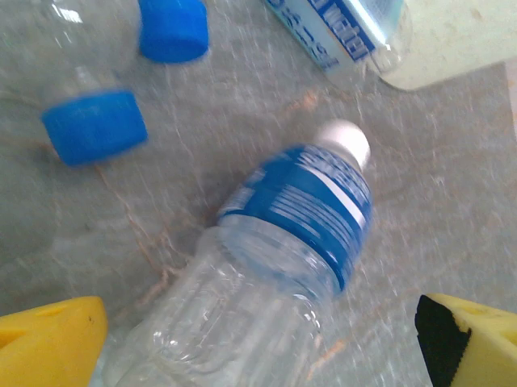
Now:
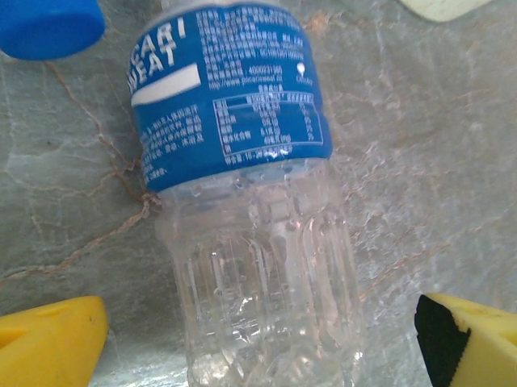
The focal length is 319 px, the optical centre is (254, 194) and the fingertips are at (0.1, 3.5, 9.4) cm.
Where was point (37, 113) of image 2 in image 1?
[78, 200]
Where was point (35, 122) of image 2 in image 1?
[76, 209]
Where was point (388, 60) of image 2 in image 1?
[367, 128]
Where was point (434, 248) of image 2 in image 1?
[403, 294]
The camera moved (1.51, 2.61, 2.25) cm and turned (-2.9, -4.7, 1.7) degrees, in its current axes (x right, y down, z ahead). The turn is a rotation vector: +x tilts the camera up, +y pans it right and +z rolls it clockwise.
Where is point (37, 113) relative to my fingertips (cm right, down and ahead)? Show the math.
Match in image 1: (78, 200)
Lens distortion: small
With the camera's turn undone = (78, 200) rotated by (2.9, 4.7, -1.7) degrees = (111, 189)
Parallax in y = 189 - 113 = 76 px
Pixels from centre = 189 - 194 = -5 px
Depth = (focal length × move down - pixels from centre × move ahead) / parallax = (319 × 2.61 - (-5) × 2.25) / 76 = (832.59 - (-11.25)) / 76 = 843.84 / 76 = 11.1 cm
Right of the camera ≈ -7.7 cm
Down from the camera ≈ -2.9 cm
From the fingertips = (right, down, depth) - fingertips = (-7.7, -2.9, 11.1) - (0.1, 3.5, 9.4) = (-7.8, -6.4, 1.7) cm
Is that point where the fingertips would close? no
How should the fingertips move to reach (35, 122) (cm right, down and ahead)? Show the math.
Match in image 1: (76, 209)
Lens distortion: small
With the camera's turn undone = (76, 209) rotated by (2.9, 4.7, -1.7) degrees = (109, 197)
Parallax in y = 197 - 122 = 75 px
Pixels from centre = 197 - 194 = 3 px
Depth = (focal length × move down - pixels from centre × move ahead) / parallax = (319 × 2.61 - 3 × 2.25) / 75 = (832.59 - 6.75) / 75 = 825.84 / 75 = 11.0 cm
Right of the camera = (x - centre x) × depth / focal length = (35 - 254) × 11.0 / 319 = -7.6 cm
Down from the camera = (y - centre y) × depth / focal length = (122 - 194) × 11.0 / 319 = -2.5 cm
From the fingertips = (right, down, depth) - fingertips = (-7.6, -2.5, 11.0) - (0.1, 3.5, 9.4) = (-7.7, -6.0, 1.6) cm
Is that point where the fingertips would close? no
